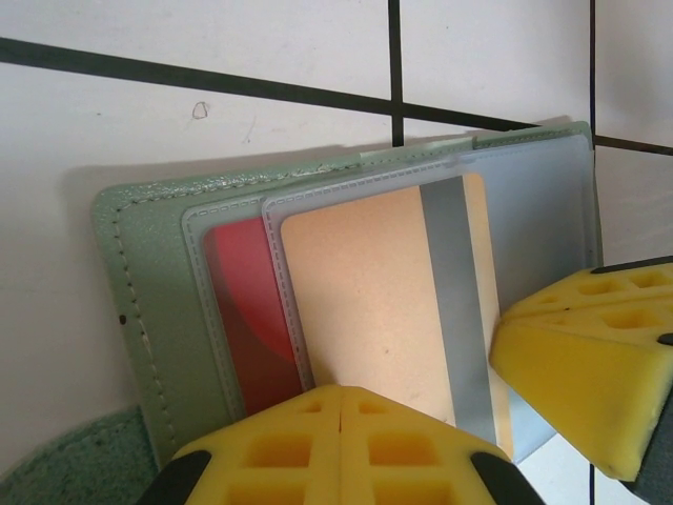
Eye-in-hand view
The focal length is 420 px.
### Find the distance between the point at (53, 203) and the point at (209, 425). [inches] Round it.
2 inches

### does the point at (53, 203) exceed 1.6 inches in distance from the camera
[1] No
[2] Yes
[2]

### The point at (114, 91) or the point at (411, 68), which one's closer?
[1] the point at (411, 68)
[2] the point at (114, 91)
[2]

### I'd like the distance from the camera to the point at (52, 472).
[1] 10 inches
[2] 2 inches
[3] 3 inches
[4] 5 inches
[3]

### Give me the depth of the point at (209, 425).
[1] 13 inches
[2] 3 inches
[3] 6 inches
[2]

### How far away from the viewer does the point at (200, 170) sit?
[1] 2 inches
[2] 3 inches
[2]

### From where this photo was taken, how far away is the point at (323, 208)?
[1] 3 inches
[2] 2 inches
[3] 6 inches
[4] 1 inch
[1]

